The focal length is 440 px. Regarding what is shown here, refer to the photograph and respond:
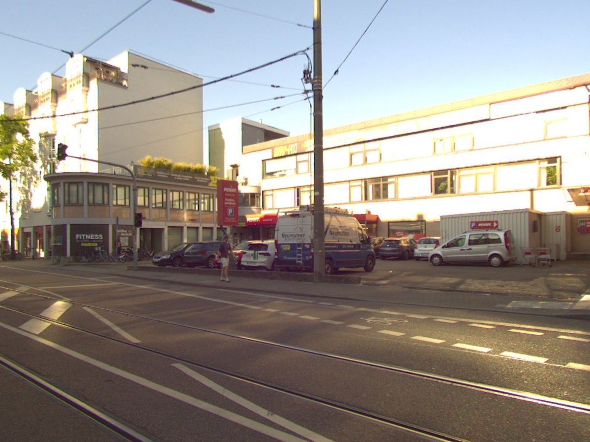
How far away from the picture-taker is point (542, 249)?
21574 millimetres

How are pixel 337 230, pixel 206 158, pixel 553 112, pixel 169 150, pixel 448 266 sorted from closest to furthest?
pixel 448 266 < pixel 337 230 < pixel 553 112 < pixel 169 150 < pixel 206 158

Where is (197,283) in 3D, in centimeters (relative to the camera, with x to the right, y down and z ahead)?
(-262, 163, 1155)

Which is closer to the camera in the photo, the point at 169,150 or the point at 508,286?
the point at 508,286

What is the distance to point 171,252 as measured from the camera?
2158 cm

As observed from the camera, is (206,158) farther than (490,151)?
Yes

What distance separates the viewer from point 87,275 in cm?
1381

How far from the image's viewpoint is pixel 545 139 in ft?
93.1

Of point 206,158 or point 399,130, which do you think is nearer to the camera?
point 399,130

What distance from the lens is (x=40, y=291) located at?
9955 mm

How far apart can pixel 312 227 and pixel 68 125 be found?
113 feet

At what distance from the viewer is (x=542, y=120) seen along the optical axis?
1131 inches

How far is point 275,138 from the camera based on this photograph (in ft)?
138

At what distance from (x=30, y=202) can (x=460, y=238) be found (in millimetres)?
44203

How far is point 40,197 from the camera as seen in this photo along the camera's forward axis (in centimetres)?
4507

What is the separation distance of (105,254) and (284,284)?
65.0ft

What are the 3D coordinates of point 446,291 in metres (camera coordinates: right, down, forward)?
(3.31, 1.51, 9.66)

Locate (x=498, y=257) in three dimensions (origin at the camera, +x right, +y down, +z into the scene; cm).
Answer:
(791, 140, 1732)

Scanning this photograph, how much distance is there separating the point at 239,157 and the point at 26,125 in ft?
78.9

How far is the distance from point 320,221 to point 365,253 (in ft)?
15.7

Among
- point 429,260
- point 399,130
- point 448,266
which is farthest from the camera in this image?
point 399,130

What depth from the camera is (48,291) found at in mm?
9848

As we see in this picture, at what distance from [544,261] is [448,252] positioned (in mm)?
5405
